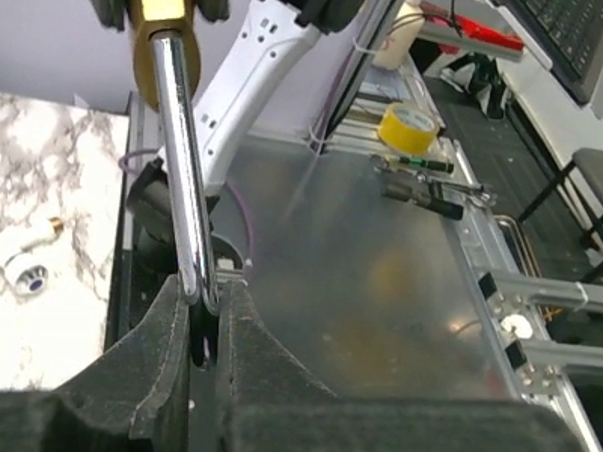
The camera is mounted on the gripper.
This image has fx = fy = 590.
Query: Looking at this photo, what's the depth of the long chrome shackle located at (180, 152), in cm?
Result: 12.1 centimeters
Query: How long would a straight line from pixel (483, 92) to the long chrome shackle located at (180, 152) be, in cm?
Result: 309.7 centimeters
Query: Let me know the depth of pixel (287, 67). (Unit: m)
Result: 0.555 meters
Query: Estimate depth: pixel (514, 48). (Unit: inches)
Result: 56.8 inches
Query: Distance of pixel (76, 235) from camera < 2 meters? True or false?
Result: true
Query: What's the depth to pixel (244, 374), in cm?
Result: 8.6 centimeters
